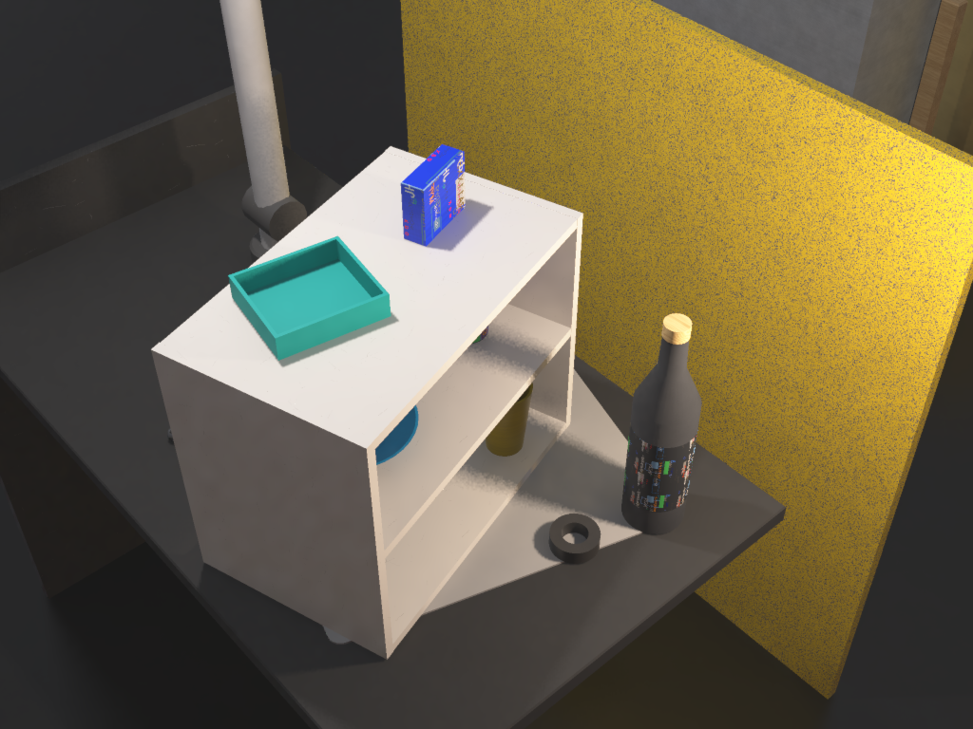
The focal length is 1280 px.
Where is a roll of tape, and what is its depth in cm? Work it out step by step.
Pixel: (570, 549)
Edges: (549, 538), (600, 538)
Apparent size = 600 - 549 = 51 px
True size: about 5.9 cm
Distance from the camera = focal length * true size / apparent size = 1280 * 5.9 / 51 = 148.1 cm
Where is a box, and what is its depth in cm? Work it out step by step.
Pixel: (433, 195)
Edges: (432, 153), (434, 238)
Apparent size = sqrt((434 - 432)^2 + (238 - 153)^2) = 85 px
True size: about 9.1 cm
Distance from the camera = focal length * true size / apparent size = 1280 * 9.1 / 85 = 137.0 cm
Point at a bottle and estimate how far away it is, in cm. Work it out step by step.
Pixel: (662, 436)
Edges: (631, 418), (697, 428)
Apparent size = sqrt((697 - 631)^2 + (428 - 418)^2) = 67 px
True size: about 7.4 cm
Distance from the camera = focal length * true size / apparent size = 1280 * 7.4 / 67 = 141.4 cm
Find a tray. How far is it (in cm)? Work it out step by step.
Pixel: (309, 297)
Edges: (249, 319), (369, 272)
Apparent size = sqrt((369 - 249)^2 + (319 - 272)^2) = 129 px
True size: about 13.3 cm
Distance from the camera = focal length * true size / apparent size = 1280 * 13.3 / 129 = 132.0 cm
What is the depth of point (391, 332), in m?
1.28
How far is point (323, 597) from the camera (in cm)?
138.1
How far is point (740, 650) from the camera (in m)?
2.23
